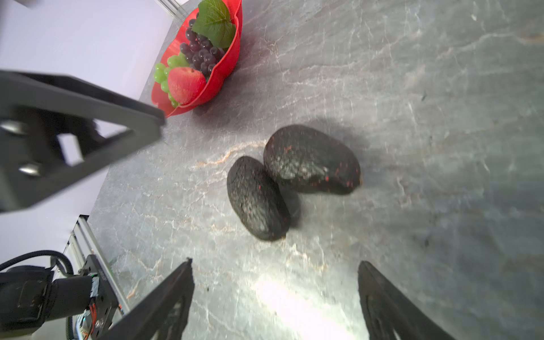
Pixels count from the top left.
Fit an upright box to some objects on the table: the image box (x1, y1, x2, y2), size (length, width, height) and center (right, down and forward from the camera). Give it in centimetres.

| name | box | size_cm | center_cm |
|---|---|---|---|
| dark avocado | [264, 125, 361, 194] | [7.8, 5.0, 5.5] | [4.0, -0.3, 17.3] |

